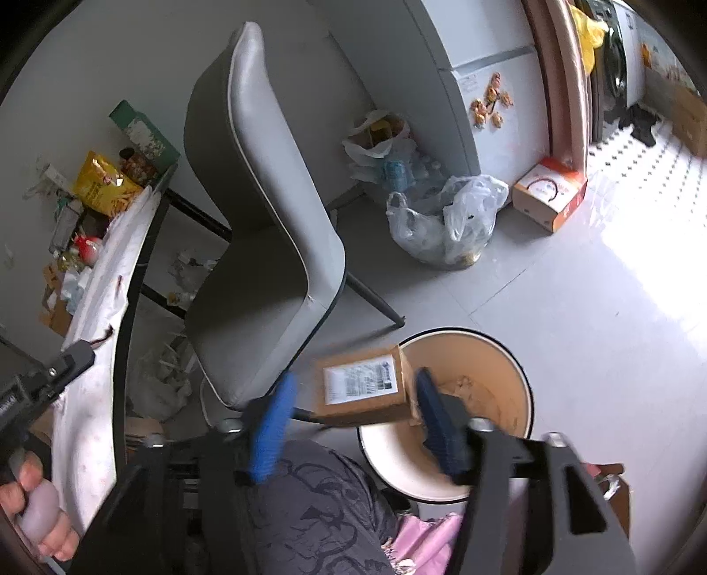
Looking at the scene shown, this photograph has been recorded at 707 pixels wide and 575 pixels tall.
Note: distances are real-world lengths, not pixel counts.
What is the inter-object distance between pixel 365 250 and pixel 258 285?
583 millimetres

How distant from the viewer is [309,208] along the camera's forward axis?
40.7cm

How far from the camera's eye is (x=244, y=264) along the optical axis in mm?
626

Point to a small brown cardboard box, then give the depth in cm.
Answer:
[360,392], 11.0 cm

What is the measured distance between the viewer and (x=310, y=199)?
0.414 metres

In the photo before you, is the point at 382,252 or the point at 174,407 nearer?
the point at 382,252

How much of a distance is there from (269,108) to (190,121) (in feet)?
1.218

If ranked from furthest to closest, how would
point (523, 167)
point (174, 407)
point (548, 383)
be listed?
point (174, 407)
point (523, 167)
point (548, 383)

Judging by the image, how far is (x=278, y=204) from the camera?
34.5 cm

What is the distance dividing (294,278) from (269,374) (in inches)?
7.34

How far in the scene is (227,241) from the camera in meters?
1.027

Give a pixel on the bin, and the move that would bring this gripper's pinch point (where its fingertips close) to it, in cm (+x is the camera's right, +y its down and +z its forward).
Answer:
[464,367], offset (19.0, 7.5, 30.4)

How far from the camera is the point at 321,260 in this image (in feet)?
1.490

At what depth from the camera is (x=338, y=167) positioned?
3.531 ft

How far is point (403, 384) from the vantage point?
0.349 ft

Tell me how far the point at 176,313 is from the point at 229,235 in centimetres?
50.4

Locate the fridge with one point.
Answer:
(486, 75)

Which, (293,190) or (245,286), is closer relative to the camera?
(293,190)

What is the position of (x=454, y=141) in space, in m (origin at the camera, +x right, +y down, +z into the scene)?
(0.300, -0.482, 0.666)

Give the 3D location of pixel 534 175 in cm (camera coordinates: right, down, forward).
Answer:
(64.0, -45.1, 72.7)

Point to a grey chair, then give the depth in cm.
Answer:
(265, 248), 61.2 cm

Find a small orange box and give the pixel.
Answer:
(550,195)
